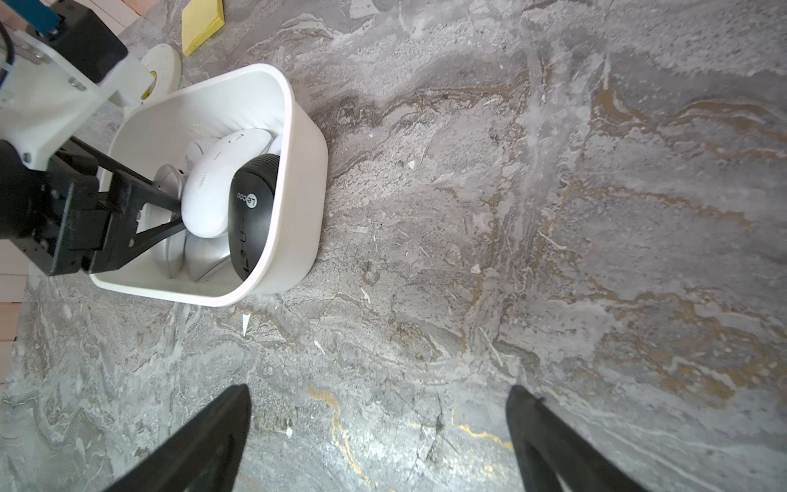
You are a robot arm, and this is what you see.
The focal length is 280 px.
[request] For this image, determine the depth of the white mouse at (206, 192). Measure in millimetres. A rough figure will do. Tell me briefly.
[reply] It's roughly 223 millimetres from the lens.
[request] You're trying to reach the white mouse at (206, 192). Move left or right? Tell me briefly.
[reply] Going by the photo, left.
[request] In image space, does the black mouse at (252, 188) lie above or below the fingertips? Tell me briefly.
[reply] In the photo, the black mouse at (252, 188) is above the fingertips.
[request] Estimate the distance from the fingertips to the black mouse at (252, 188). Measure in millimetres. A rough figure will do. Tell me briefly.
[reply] It's 155 millimetres.
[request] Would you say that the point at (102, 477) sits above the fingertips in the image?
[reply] No.
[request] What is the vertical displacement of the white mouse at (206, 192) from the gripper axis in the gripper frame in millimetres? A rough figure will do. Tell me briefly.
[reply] Shift 22 millimetres up to line up.
